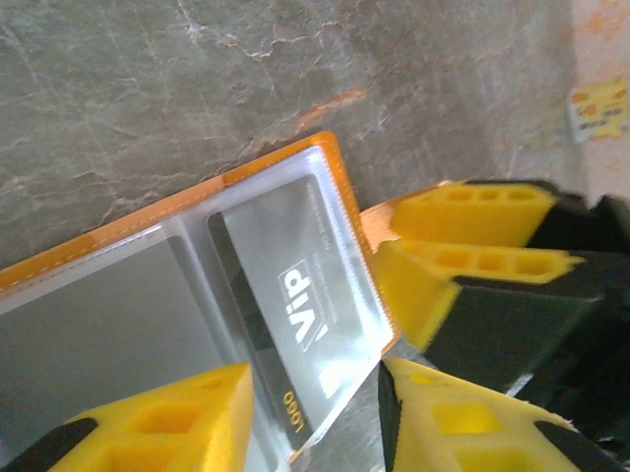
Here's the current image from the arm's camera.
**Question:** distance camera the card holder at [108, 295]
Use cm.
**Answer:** 10.2

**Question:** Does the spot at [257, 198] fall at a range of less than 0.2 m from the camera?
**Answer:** Yes.

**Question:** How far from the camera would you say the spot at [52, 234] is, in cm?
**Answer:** 9.5

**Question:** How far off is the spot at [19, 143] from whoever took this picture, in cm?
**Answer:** 9.1

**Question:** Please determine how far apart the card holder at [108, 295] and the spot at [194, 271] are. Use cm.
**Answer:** 2.4

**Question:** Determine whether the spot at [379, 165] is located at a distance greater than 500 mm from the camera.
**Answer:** No.

